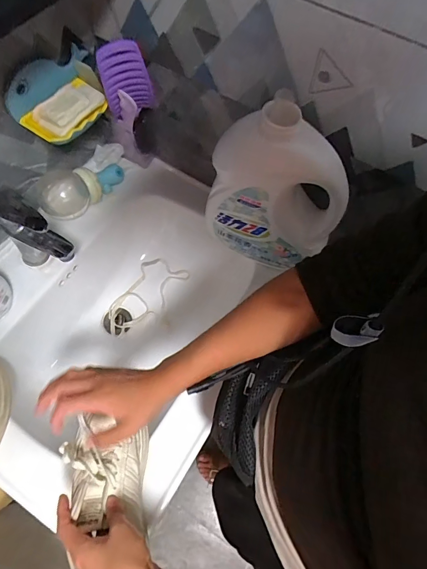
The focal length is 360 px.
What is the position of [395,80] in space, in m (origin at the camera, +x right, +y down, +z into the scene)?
(0.190, -0.213, 0.371)

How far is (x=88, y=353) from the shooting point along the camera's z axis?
2.302 feet

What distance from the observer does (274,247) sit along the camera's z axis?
0.570m

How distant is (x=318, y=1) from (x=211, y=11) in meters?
0.137

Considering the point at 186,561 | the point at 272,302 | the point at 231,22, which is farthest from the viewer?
the point at 186,561

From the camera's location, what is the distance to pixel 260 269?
0.642m

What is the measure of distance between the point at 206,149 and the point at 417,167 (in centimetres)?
34.1

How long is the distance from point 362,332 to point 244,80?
39.0 centimetres

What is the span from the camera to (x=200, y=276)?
749 mm

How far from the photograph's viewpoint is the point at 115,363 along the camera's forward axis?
707 mm

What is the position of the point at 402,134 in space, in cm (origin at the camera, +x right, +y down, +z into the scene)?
(22.1, -17.6, 41.7)

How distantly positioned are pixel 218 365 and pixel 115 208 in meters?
0.424

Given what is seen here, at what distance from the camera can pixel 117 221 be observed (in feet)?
2.327

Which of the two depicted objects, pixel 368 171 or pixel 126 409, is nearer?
pixel 126 409

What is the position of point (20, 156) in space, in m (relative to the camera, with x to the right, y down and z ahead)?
(-0.307, -0.203, 0.567)

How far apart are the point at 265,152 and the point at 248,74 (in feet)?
0.406

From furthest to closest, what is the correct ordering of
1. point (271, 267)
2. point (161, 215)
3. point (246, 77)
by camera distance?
point (161, 215), point (271, 267), point (246, 77)

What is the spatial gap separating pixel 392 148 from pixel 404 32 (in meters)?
0.132

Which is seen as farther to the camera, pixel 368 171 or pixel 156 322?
pixel 156 322

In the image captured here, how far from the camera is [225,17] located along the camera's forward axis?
427 millimetres

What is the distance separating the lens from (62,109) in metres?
0.521

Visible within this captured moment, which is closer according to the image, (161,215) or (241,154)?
(241,154)

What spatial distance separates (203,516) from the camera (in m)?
1.096
